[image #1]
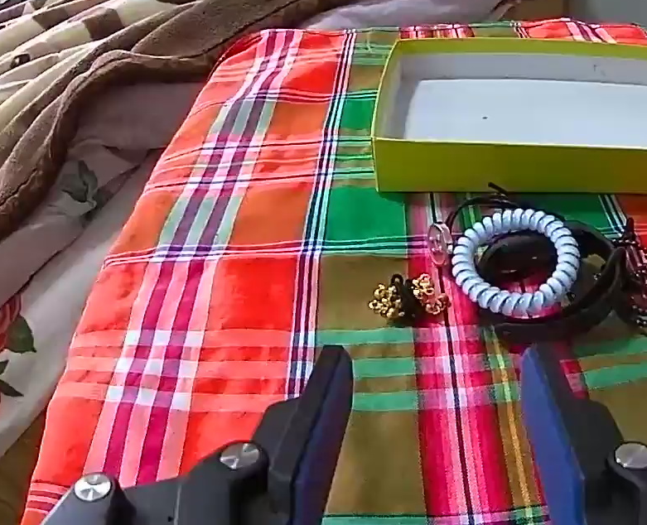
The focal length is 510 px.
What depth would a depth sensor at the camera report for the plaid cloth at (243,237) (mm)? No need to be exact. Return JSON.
{"answer_mm": 269}
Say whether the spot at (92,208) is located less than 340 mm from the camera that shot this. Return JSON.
{"answer": false}
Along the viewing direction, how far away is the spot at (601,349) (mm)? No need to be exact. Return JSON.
{"answer_mm": 187}
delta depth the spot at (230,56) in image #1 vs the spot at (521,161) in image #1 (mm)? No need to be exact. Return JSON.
{"answer_mm": 218}
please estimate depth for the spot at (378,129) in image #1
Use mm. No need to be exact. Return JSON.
{"answer_mm": 277}
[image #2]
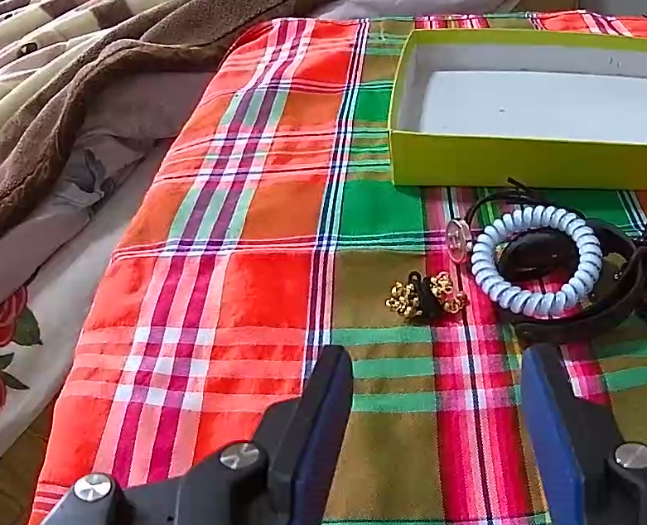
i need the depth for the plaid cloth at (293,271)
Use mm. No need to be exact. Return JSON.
{"answer_mm": 238}
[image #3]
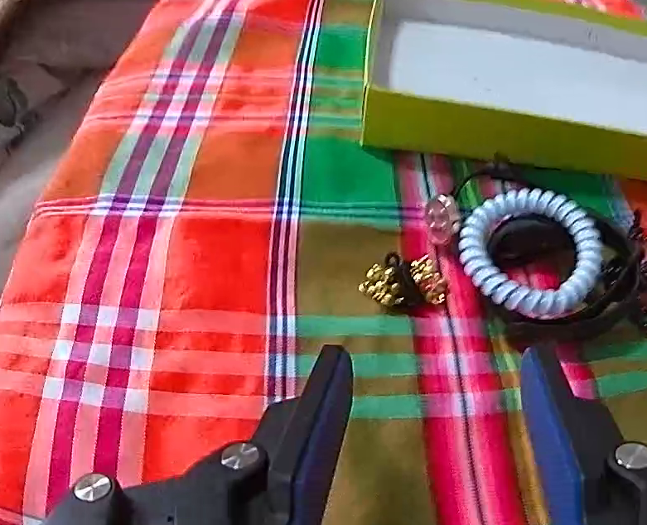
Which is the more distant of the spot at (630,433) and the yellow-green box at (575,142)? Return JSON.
{"answer": "yellow-green box at (575,142)"}
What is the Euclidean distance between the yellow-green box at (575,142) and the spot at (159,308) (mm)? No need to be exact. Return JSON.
{"answer_mm": 197}
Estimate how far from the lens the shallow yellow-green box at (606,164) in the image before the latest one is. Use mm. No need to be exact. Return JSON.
{"answer_mm": 228}
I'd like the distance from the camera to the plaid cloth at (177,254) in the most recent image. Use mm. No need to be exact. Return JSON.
{"answer_mm": 198}
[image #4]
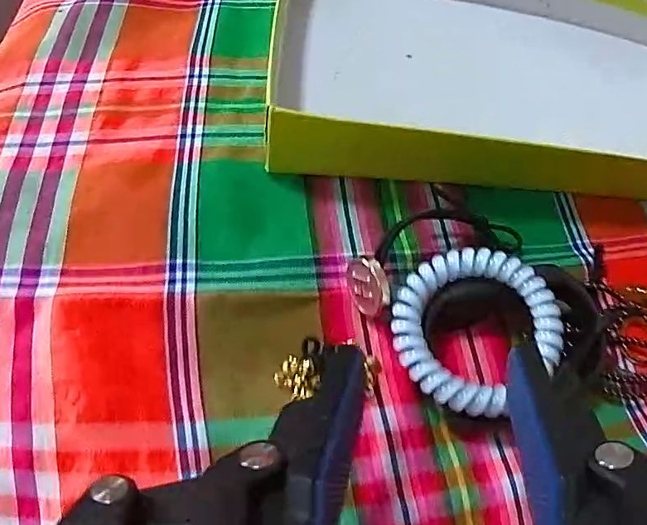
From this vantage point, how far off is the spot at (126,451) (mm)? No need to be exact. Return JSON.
{"answer_mm": 143}
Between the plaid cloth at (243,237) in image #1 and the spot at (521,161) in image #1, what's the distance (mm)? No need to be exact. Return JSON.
{"answer_mm": 150}
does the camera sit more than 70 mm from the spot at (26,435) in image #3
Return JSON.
{"answer": true}
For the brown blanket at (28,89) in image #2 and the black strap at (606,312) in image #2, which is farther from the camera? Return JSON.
{"answer": "brown blanket"}
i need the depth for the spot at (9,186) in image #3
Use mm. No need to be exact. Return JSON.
{"answer_mm": 380}
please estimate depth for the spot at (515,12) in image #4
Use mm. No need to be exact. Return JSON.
{"answer_mm": 271}
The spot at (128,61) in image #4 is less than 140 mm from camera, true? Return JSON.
{"answer": false}
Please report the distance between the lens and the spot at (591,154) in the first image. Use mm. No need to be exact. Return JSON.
{"answer_mm": 229}
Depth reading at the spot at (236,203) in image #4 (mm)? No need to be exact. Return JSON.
{"answer_mm": 189}
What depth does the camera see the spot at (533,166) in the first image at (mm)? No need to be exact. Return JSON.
{"answer_mm": 244}
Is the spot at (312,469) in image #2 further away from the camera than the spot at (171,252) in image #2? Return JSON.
{"answer": false}
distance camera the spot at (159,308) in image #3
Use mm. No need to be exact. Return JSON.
{"answer_mm": 185}
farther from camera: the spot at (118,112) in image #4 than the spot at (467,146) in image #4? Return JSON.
{"answer": true}
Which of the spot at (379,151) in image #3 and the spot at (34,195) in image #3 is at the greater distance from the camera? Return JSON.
{"answer": "spot at (34,195) in image #3"}
